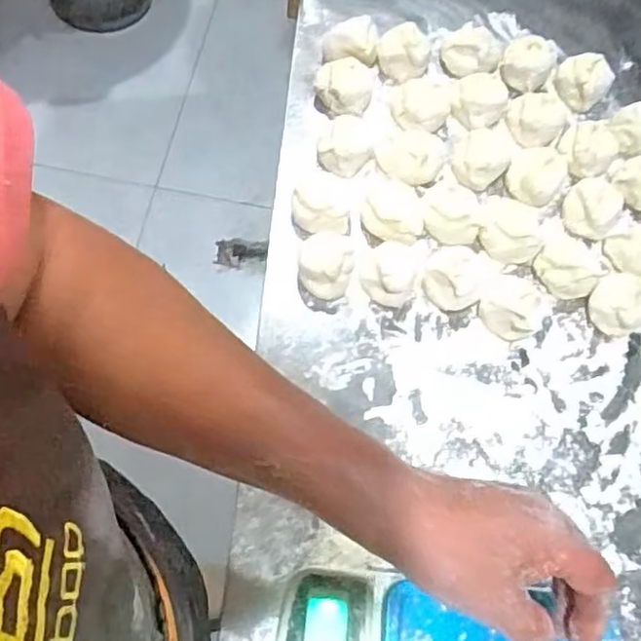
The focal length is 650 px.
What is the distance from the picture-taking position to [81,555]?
0.704 ft

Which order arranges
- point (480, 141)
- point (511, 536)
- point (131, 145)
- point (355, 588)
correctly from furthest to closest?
point (131, 145) > point (480, 141) > point (355, 588) > point (511, 536)

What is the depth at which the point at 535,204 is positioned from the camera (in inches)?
21.63

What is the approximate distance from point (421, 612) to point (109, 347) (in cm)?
25.9

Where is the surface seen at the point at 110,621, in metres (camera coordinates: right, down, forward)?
(-0.076, 0.109, 0.235)

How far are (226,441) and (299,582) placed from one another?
0.554 feet

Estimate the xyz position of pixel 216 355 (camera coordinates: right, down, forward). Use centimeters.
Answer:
(-4.9, 1.6, 30.5)

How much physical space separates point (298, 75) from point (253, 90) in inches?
34.57

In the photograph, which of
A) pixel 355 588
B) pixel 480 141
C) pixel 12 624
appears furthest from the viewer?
pixel 480 141

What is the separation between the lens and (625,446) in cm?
48.3

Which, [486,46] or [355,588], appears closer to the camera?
[355,588]

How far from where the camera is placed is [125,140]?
137.7cm

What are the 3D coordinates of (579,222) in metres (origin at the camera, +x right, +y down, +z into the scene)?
(0.212, -0.080, 0.532)

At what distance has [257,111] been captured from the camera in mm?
1408

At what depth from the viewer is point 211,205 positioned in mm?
1338

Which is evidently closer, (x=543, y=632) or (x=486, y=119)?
(x=543, y=632)

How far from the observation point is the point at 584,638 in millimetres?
322

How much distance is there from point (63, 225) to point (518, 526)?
0.246 m

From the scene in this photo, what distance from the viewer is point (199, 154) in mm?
1372

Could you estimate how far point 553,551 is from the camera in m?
0.299

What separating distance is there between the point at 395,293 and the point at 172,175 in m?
0.967

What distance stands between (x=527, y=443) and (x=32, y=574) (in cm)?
38.1

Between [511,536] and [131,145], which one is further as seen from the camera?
[131,145]
